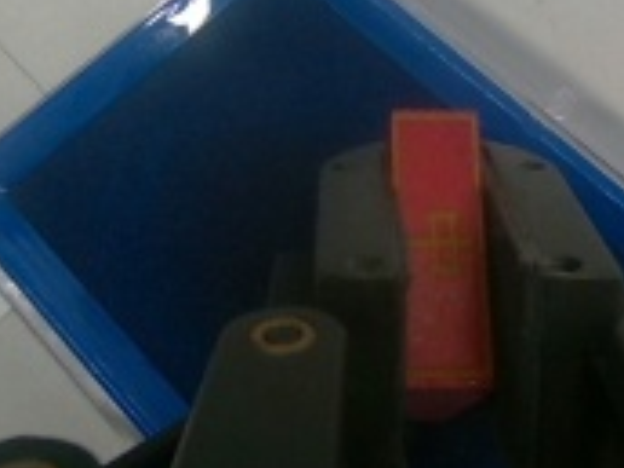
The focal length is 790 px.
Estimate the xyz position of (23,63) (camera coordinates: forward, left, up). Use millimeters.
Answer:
(165, 60, 36)

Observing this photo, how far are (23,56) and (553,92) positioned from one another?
0.109 metres

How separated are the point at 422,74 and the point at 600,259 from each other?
2.75 inches

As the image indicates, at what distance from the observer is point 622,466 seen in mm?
70

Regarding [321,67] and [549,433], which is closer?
[549,433]

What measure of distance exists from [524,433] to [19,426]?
98 mm

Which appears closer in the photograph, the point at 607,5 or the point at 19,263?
the point at 19,263

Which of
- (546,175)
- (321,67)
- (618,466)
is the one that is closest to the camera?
(618,466)

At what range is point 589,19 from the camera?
6.16 inches

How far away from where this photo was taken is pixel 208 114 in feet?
0.462

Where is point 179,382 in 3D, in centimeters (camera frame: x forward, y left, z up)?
(12.7, 2.0, -2.3)

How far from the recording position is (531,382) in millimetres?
76

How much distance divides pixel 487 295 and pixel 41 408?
9.0cm

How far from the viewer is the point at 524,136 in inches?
5.21

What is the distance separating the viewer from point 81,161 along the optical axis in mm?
140

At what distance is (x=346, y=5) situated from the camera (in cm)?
14.4

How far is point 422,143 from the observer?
0.100 meters
